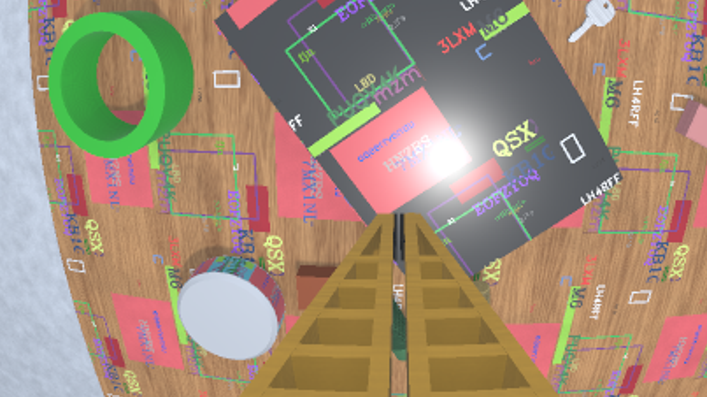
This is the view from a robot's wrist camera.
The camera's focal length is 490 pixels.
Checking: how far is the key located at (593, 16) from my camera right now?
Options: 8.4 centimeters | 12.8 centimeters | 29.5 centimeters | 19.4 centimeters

29.5 centimeters

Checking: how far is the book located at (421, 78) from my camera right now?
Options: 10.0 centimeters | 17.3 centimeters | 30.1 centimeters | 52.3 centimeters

30.1 centimeters

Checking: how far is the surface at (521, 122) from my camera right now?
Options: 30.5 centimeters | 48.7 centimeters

30.5 centimeters

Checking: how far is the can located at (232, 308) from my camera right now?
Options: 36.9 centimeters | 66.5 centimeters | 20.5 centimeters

36.9 centimeters

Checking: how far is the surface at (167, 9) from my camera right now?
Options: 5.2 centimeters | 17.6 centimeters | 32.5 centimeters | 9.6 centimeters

32.5 centimeters

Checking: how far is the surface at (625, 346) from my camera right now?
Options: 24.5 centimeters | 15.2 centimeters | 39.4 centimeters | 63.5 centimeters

39.4 centimeters

